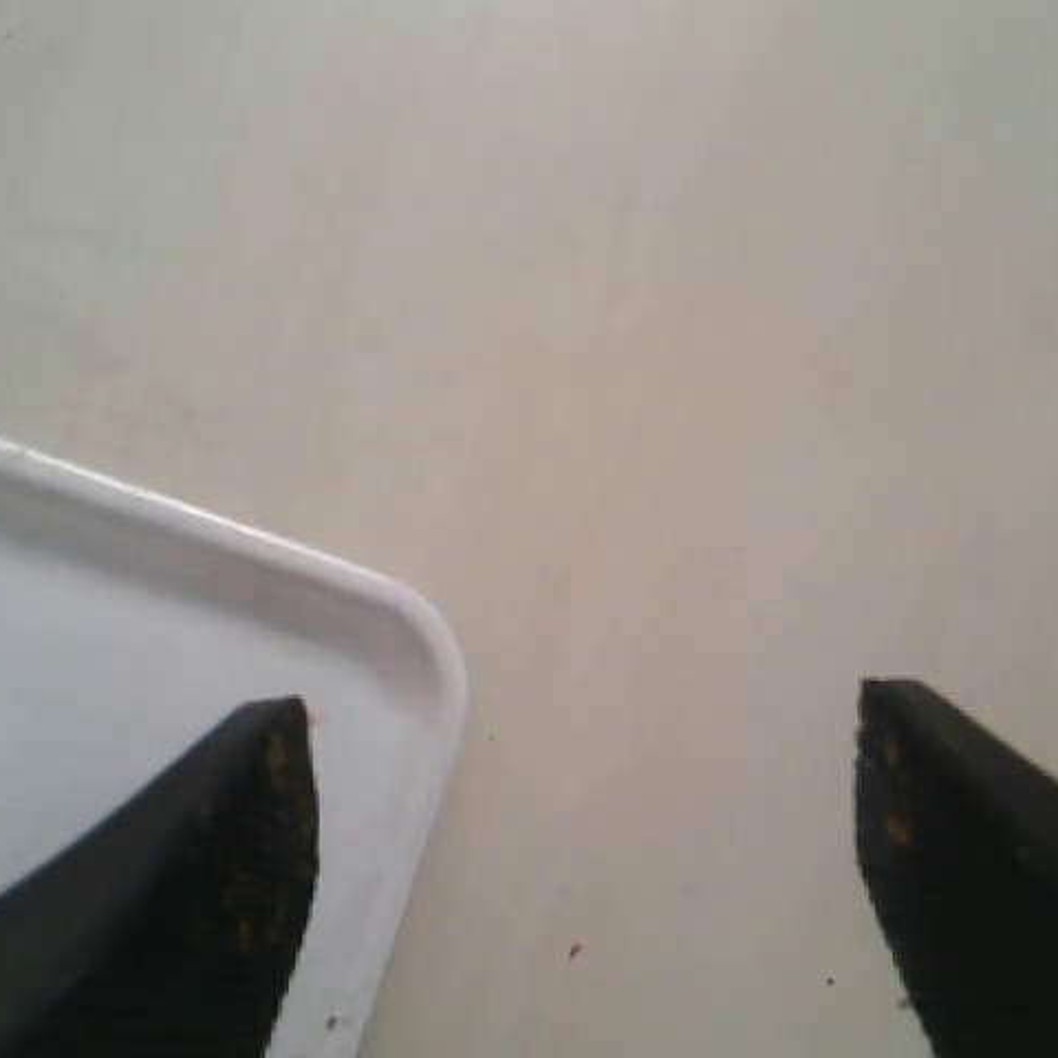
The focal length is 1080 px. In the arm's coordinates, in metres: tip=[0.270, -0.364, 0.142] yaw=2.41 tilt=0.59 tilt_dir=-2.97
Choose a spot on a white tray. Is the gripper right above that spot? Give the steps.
White tray: pixel (69, 622)
Spot straight below the gripper: (326, 666)
Offset right in the image ≈ -0.056 m
Offset up in the image ≈ 0.012 m
Image right, in the arm's axes = (cos(yaw), sin(yaw)) = (cos(2.41), sin(2.41)) = (-0.744, 0.668)
Image up, in the arm's axes = (-sin(yaw), cos(yaw)) = (-0.668, -0.744)
Move = offset right · image right + offset up · image up = -0.056 · (-0.744, 0.668) + 0.012 · (-0.668, -0.744) = (0.034, -0.046) m
Target = tip + move = (0.270, -0.364) + (0.034, -0.046) = (0.304, -0.410) m
Length of the move = √(0.034² + (-0.046)²) = 0.057 m
Lined up (within 0.02 m)? 0.057 ≥ 0.02, so no
